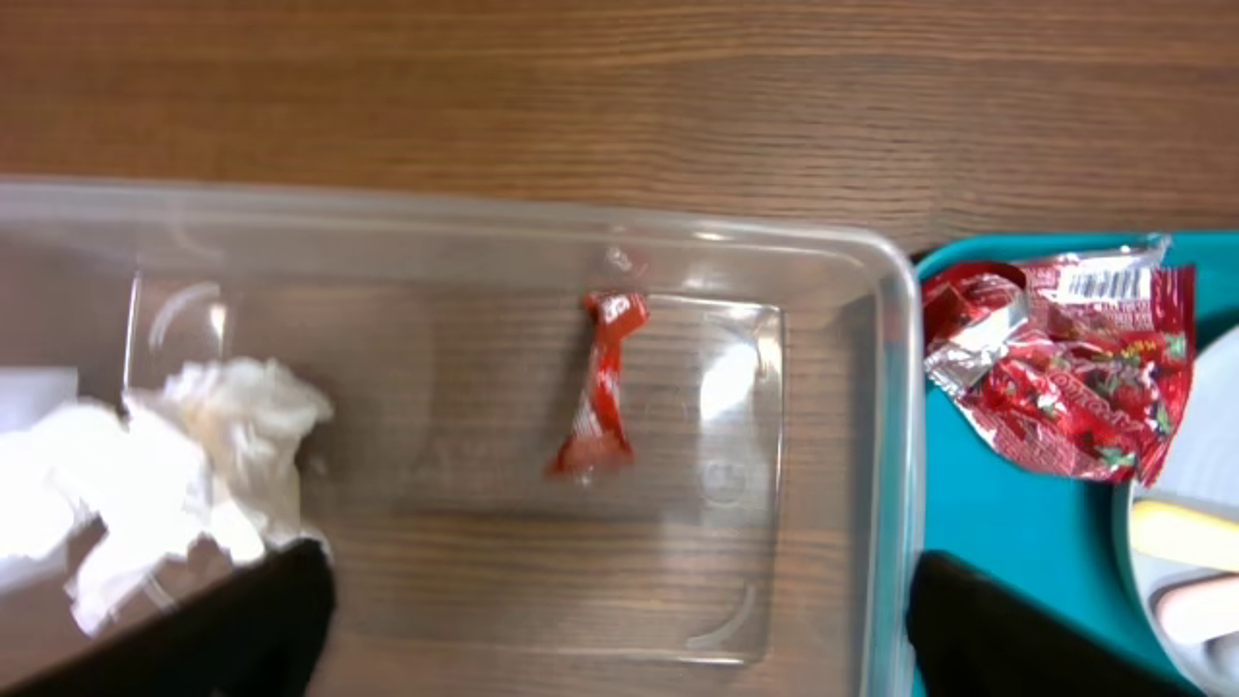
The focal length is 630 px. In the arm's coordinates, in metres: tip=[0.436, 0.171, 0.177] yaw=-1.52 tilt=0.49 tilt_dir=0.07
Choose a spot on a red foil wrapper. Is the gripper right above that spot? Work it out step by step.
Red foil wrapper: at (595, 452)
Spot straight below the gripper: (623, 440)
Offset right in the image ≈ -0.012 m
Offset up in the image ≈ -0.005 m
Image right, in the arm's axes = (cos(yaw), sin(yaw)) = (cos(-1.52), sin(-1.52)) = (0.051, -0.999)
Image up, in the arm's axes = (-sin(yaw), cos(yaw)) = (0.999, 0.051)
Move = offset right · image right + offset up · image up = -0.012 · (0.051, -0.999) + (-0.005) · (0.999, 0.051) = (-0.006, 0.012) m
Target = tip + move = (0.436, 0.171) + (-0.006, 0.012) = (0.430, 0.183) m
Distance to move = √((-0.006)² + 0.012²) = 0.013 m
Lined up (within 0.02 m)? 0.013 < 0.02, so yes
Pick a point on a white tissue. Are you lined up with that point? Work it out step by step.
White tissue: at (182, 473)
Spot straight below the gripper: (623, 440)
Offset right in the image ≈ -0.157 m
Offset up in the image ≈ -0.008 m
Image right, in the arm's axes = (cos(yaw), sin(yaw)) = (cos(-1.52), sin(-1.52)) = (0.051, -0.999)
Image up, in the arm's axes = (-sin(yaw), cos(yaw)) = (0.999, 0.051)
Move = offset right · image right + offset up · image up = -0.157 · (0.051, -0.999) + (-0.008) · (0.999, 0.051) = (-0.016, 0.156) m
Target = tip + move = (0.436, 0.171) + (-0.016, 0.156) = (0.420, 0.327) m
Distance to move = √((-0.016)² + 0.156²) = 0.157 m
Lined up (within 0.02 m)? 0.157 ≥ 0.02, so no
